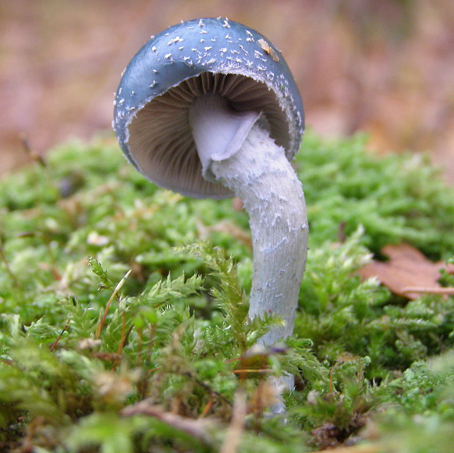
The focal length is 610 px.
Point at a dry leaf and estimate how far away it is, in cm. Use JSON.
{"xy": [407, 271], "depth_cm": 12.2}
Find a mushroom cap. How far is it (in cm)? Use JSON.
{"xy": [193, 78], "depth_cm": 9.5}
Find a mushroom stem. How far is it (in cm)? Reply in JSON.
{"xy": [264, 213], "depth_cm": 9.6}
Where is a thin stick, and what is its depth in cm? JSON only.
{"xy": [110, 302], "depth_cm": 8.8}
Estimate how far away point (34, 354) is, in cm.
7.6
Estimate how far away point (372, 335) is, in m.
0.105
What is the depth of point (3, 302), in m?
0.111
